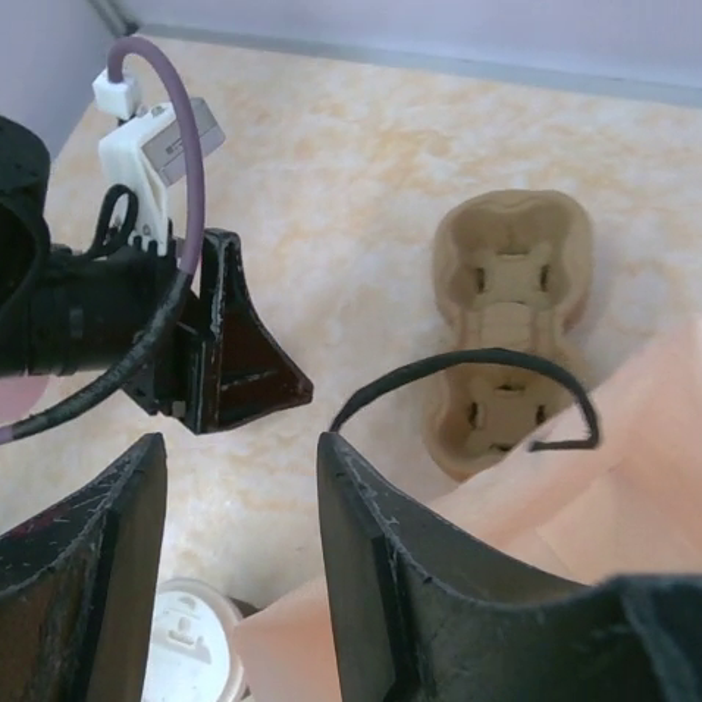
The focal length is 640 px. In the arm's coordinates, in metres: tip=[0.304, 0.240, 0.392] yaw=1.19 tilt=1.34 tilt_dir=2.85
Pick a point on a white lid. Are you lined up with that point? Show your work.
White lid: at (191, 664)
Going straight down, the gripper lands at: (434, 590)
Offset right in the image: about -0.141 m
Offset up in the image: about -0.049 m
Image right, in the arm's axes = (cos(yaw), sin(yaw)) = (cos(1.19), sin(1.19)) = (0.372, 0.928)
Image up, in the arm's axes = (-sin(yaw), cos(yaw)) = (-0.928, 0.372)
Move = offset right * image right + offset up * image up = -0.141 * (0.372, 0.928) + (-0.049) * (-0.928, 0.372) = (-0.007, -0.149) m
New position = tip + move = (0.304, 0.240) + (-0.007, -0.149) = (0.297, 0.091) m
Distance to move = sqrt((-0.007)^2 + (-0.149)^2) = 0.149 m
Lined up (within 0.02 m)? 0.149 >= 0.02, so no
